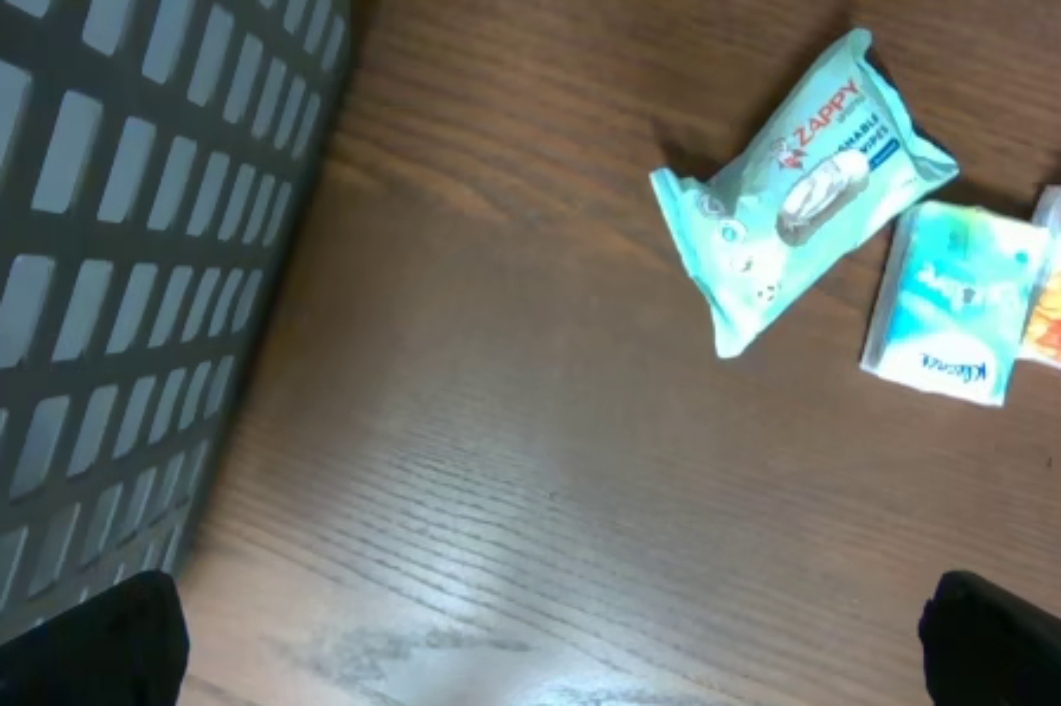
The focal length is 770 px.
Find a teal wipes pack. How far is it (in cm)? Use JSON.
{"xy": [837, 167], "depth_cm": 29.6}
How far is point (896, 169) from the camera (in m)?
0.299
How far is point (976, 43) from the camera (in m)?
0.327
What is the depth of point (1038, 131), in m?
0.326
